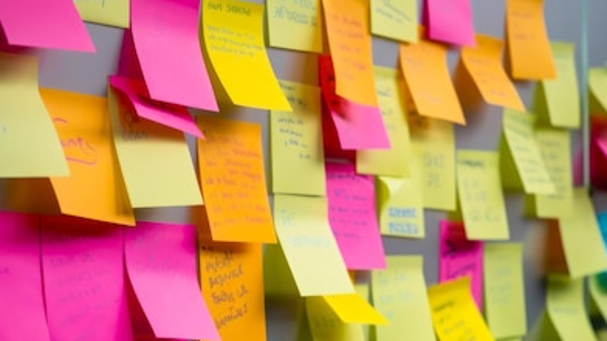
### So is the surface at <169, 301> further from the camera than 0.49 m, would you say? Return a boolean.
True

### So is the orange sticky note near <87, 158> further from the camera than 0.44 m, would you say? Return a boolean.
True

### So is the surface at <188, 148> further from the camera than 0.3 m, would you say? Return a boolean.
True

### So is the surface at <400, 6> further from the camera than 0.42 m, would you say? Return a boolean.
True

### So is the surface at <426, 27> further from the camera than 2 m, would you say? Return a boolean.
False

### Between the surface at <426, 27> and the orange sticky note near <87, 158>, what's the distance? (in meters)
~0.296 m

### The surface at <400, 6> to the surface at <188, 148>, how far? (in meters)
~0.205 m

